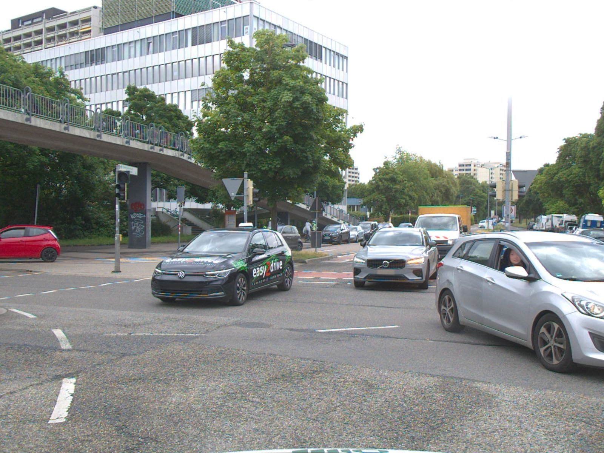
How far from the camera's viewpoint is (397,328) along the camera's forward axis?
30.6ft

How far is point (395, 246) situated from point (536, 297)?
8396 millimetres

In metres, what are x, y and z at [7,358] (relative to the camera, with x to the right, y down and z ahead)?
(-3.32, 1.42, 6.92)

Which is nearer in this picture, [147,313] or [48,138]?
[147,313]

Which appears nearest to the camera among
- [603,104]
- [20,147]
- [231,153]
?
[231,153]

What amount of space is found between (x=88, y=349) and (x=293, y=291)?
7.11m

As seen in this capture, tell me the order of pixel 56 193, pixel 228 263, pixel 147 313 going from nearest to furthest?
pixel 147 313, pixel 228 263, pixel 56 193

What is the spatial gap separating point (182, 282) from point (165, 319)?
5.33 feet

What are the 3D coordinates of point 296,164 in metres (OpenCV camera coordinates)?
(-0.24, -2.41, 24.78)

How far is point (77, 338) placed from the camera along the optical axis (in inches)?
324

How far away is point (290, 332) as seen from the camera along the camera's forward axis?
897 cm

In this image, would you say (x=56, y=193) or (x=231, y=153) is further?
(x=56, y=193)

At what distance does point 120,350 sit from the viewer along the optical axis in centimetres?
744

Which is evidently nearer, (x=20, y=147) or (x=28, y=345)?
(x=28, y=345)

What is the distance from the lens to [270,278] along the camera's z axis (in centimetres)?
1323

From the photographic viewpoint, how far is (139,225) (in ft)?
113

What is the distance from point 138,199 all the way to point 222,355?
1118 inches

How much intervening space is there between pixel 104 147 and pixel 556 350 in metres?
27.2

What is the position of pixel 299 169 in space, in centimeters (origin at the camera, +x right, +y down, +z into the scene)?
(-12, -220, 2452)

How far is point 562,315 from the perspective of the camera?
648 centimetres

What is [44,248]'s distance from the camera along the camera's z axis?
24418mm

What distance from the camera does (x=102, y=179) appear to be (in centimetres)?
4137

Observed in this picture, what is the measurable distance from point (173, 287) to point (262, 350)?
467cm
